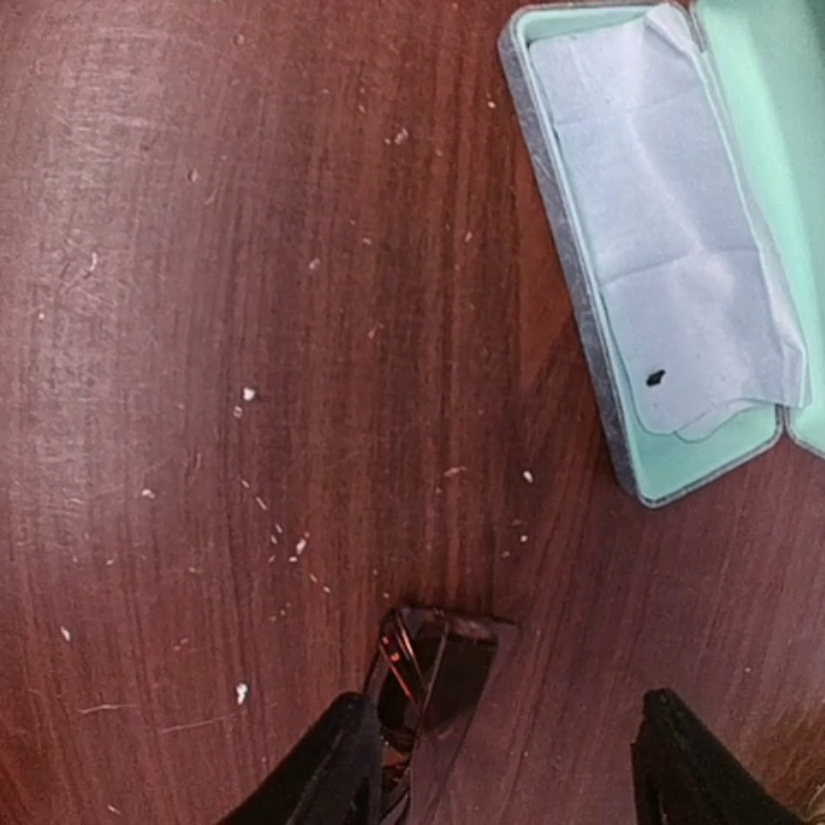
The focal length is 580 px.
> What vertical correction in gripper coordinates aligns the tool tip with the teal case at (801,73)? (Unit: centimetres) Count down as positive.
-11.9
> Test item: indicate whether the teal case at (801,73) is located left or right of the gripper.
right
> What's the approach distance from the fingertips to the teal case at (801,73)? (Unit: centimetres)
8.4
